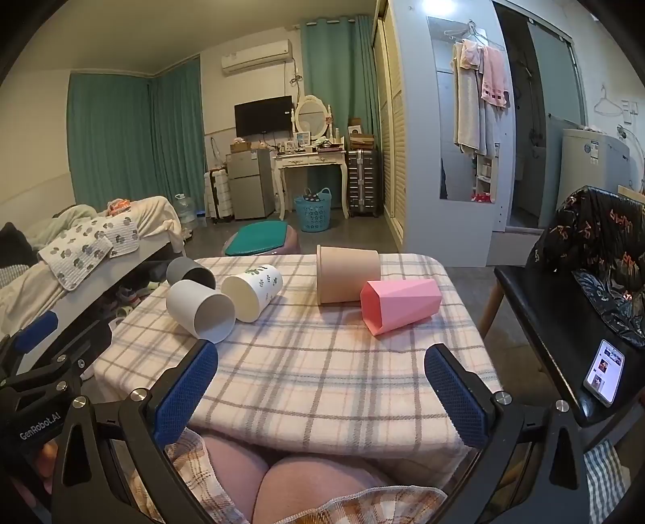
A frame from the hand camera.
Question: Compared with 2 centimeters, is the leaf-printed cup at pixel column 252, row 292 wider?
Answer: yes

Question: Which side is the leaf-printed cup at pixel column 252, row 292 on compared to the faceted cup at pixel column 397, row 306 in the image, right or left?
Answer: left

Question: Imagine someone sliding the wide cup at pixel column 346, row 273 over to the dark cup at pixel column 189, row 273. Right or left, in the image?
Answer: left

